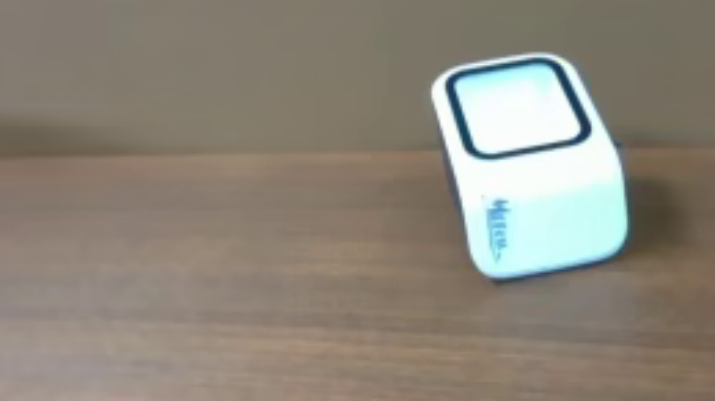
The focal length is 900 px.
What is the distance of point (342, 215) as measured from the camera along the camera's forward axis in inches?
23.32

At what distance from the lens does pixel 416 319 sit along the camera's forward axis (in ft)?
1.532

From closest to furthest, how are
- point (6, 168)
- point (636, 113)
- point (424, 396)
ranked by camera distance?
1. point (424, 396)
2. point (636, 113)
3. point (6, 168)

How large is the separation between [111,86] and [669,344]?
51.3 cm

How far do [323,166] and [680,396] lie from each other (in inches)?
14.29

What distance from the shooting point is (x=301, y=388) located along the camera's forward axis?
0.432 meters

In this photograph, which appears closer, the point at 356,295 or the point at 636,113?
the point at 356,295

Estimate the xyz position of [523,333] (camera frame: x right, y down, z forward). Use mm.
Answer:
(83, 66, 436)

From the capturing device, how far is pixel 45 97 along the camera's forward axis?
780mm

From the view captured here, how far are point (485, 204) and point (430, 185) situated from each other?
0.149 m

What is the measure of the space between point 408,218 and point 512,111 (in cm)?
11.0

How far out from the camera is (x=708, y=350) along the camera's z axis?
0.398m

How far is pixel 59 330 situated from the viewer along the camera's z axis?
1.722ft

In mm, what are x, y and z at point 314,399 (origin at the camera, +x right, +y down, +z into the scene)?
(-18, 93, 423)

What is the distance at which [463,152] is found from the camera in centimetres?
48.5

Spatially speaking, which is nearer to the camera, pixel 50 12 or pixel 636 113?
pixel 636 113

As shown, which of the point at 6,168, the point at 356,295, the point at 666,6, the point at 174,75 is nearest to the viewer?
the point at 356,295

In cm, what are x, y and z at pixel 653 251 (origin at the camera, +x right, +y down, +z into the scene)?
(16.5, 2.8, 48.3)

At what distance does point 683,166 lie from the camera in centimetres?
57.1

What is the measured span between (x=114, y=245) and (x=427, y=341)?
261mm

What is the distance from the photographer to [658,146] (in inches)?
23.77

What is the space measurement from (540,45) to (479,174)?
0.567 feet
